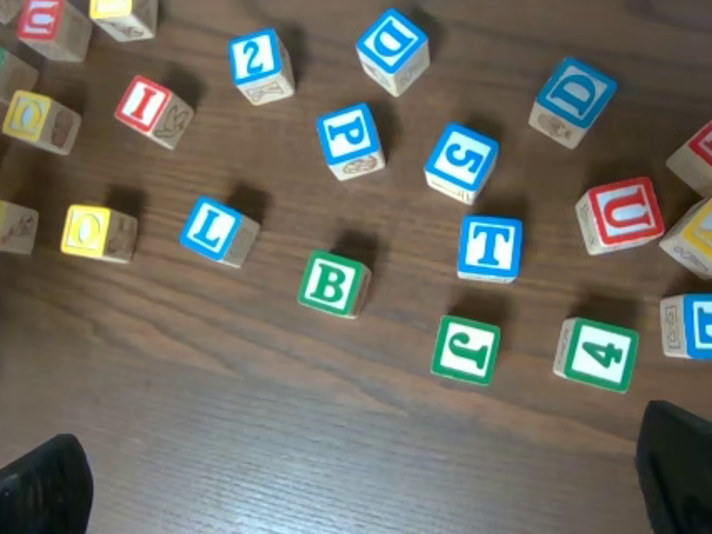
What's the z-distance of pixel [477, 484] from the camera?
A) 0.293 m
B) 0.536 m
A
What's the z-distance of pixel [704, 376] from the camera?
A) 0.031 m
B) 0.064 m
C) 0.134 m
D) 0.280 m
D
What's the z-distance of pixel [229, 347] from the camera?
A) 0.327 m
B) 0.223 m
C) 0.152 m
A
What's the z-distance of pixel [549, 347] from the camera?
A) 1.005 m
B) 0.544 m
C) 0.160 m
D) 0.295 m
D
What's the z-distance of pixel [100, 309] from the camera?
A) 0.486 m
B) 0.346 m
B
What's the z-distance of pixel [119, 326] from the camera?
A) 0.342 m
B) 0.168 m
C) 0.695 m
A
